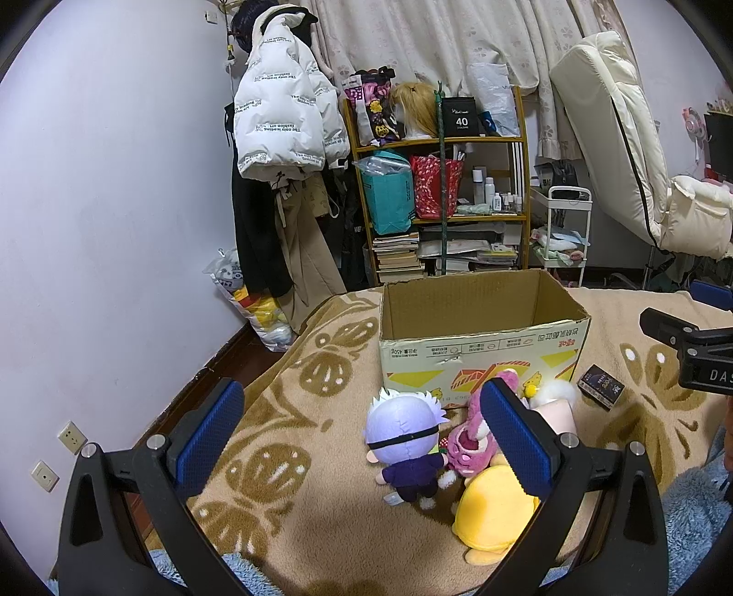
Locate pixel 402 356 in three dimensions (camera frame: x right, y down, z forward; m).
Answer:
(0.039, 0.056, 0.270)

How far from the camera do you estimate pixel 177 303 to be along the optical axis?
91.7 centimetres

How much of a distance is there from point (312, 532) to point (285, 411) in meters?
0.189

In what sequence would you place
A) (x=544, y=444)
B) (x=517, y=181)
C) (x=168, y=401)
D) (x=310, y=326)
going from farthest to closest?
(x=517, y=181), (x=168, y=401), (x=310, y=326), (x=544, y=444)

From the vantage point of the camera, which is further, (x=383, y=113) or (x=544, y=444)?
(x=383, y=113)

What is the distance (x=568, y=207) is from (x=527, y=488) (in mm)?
1047

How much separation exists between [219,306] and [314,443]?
0.988m

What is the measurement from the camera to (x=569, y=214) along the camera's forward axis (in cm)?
97.9

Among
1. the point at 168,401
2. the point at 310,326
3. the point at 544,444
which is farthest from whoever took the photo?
the point at 168,401

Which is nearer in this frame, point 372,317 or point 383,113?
point 372,317

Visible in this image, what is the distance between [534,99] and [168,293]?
1.734 m

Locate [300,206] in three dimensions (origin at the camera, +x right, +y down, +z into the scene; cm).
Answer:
(-23.6, -35.6, 102.8)

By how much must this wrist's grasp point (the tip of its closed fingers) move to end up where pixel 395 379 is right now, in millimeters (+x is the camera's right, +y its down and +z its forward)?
(34, 49, 157)

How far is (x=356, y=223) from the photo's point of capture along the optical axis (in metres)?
1.218

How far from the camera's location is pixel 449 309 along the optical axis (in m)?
0.399

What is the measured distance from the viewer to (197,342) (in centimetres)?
100.9

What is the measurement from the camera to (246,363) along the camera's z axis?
1.201 m

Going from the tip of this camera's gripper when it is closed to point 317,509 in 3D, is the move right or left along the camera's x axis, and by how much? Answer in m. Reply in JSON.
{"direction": "left", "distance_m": 0.046}

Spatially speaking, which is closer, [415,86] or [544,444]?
[544,444]

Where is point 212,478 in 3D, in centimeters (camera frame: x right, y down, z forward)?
(-19.1, 22.8, 26.9)

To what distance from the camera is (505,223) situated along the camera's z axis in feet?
3.468

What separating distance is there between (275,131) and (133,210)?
57.4 centimetres

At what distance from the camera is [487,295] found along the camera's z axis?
384 mm

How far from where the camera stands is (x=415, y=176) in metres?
1.007

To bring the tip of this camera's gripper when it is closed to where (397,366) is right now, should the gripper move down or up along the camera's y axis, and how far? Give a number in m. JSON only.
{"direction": "down", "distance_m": 0.033}

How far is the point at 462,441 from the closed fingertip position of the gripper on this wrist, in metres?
0.172

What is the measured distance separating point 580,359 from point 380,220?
89.1 centimetres
